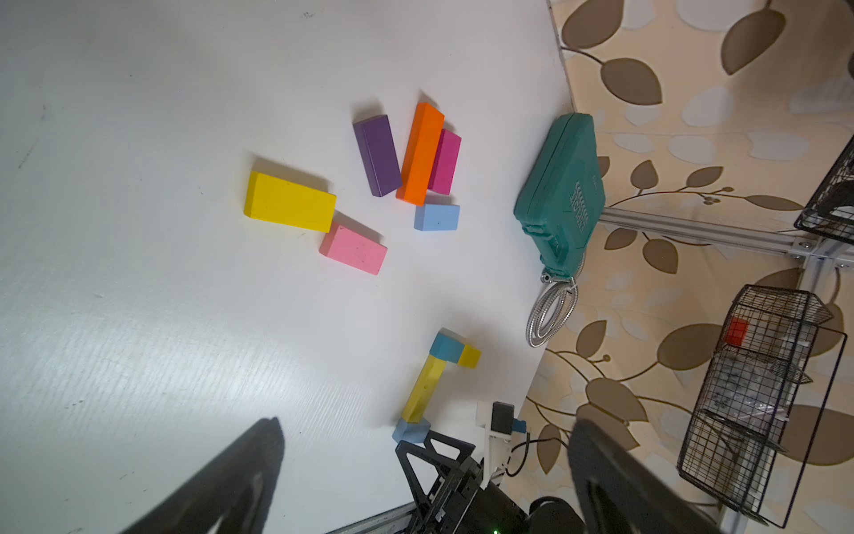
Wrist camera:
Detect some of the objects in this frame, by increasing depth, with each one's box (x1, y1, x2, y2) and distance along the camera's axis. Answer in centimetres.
yellow block: [245, 172, 336, 233], 20.8 cm
purple block: [354, 115, 402, 197], 25.5 cm
pink block: [319, 223, 387, 275], 25.8 cm
orange block: [396, 103, 445, 206], 28.9 cm
pink block: [428, 129, 461, 195], 31.9 cm
blue block: [415, 204, 460, 231], 32.4 cm
yellow block: [402, 355, 447, 423], 40.6 cm
blue block: [429, 332, 465, 364], 41.3 cm
teal plastic case: [514, 113, 604, 278], 46.3 cm
yellow block: [458, 345, 481, 368], 46.7 cm
black wire basket: [677, 285, 833, 528], 51.5 cm
coiled gray cable: [527, 257, 585, 347], 65.9 cm

